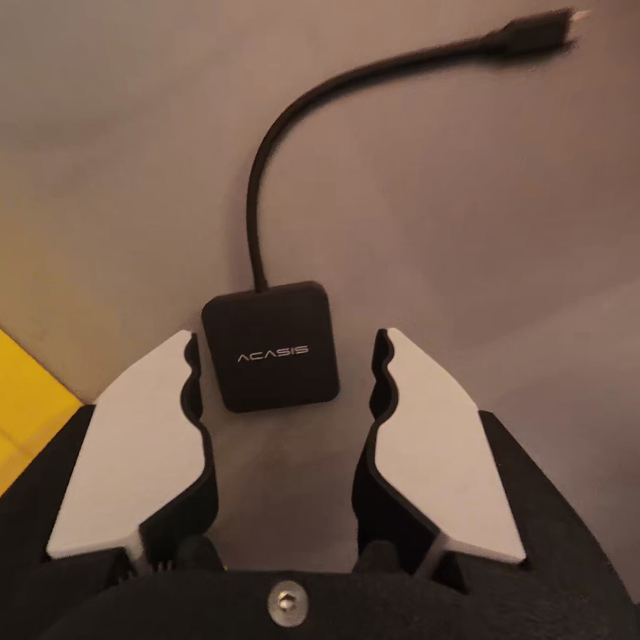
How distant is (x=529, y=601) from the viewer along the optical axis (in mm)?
52

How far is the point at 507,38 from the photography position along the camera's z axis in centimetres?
15.4

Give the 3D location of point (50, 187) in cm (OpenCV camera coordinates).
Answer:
(-12.3, -5.9, 15.9)

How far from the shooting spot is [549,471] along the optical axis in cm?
21.0

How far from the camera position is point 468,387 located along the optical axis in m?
0.194

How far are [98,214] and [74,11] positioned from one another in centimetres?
7.4

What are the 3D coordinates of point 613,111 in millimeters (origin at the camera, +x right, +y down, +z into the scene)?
(120, -84, 167)

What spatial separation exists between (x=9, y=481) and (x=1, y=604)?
108 mm

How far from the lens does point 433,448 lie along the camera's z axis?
7.9 cm

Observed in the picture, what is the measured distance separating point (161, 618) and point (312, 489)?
0.177 m

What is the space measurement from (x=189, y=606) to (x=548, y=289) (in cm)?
19.7

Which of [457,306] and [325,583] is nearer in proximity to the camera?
[325,583]

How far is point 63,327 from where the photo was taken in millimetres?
174

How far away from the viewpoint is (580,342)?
191mm

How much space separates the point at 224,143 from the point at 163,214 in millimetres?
42

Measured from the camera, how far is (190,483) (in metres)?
0.065

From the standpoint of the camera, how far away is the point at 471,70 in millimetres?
160

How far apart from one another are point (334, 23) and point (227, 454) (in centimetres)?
20.8

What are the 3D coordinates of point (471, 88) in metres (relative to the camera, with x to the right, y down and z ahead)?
(0.061, -0.093, 0.162)
